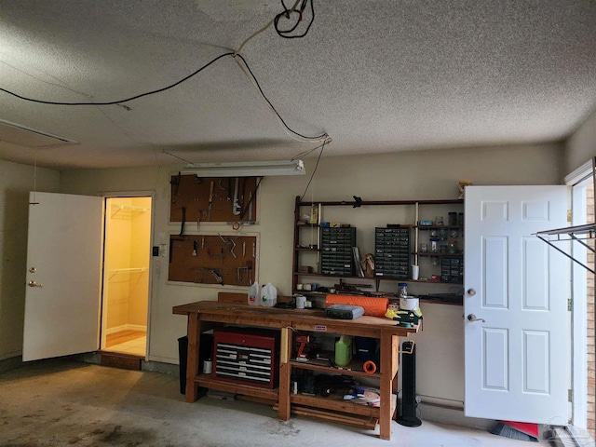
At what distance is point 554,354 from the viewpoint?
9.44 ft

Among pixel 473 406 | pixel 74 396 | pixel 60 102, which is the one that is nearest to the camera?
pixel 60 102

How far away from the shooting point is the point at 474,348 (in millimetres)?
3068

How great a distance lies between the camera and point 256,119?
8.83 ft

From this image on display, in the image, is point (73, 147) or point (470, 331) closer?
point (470, 331)

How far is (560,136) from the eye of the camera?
2924 mm

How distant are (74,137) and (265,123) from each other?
6.22 feet

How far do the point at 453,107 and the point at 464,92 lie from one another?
0.25 m

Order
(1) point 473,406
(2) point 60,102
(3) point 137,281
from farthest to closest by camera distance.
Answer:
(3) point 137,281, (1) point 473,406, (2) point 60,102

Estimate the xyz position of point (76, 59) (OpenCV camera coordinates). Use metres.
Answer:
(-1.14, -0.85, 1.81)

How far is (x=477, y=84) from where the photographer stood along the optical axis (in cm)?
202

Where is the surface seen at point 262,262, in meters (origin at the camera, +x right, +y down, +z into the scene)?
(-0.41, 0.44, 3.99)

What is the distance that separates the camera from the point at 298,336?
333cm

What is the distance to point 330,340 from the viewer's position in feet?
11.9

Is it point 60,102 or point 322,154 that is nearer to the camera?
point 60,102

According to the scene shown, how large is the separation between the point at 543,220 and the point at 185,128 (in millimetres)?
3095

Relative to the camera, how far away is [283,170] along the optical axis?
10.9 feet

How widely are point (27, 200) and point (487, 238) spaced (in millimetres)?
5386

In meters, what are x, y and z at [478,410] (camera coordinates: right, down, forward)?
(1.55, 1.60, 3.01)

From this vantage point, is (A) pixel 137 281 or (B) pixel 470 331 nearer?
(B) pixel 470 331

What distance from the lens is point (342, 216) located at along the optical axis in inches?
146

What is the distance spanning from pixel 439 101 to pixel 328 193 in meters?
1.69

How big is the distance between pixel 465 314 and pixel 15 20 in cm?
354
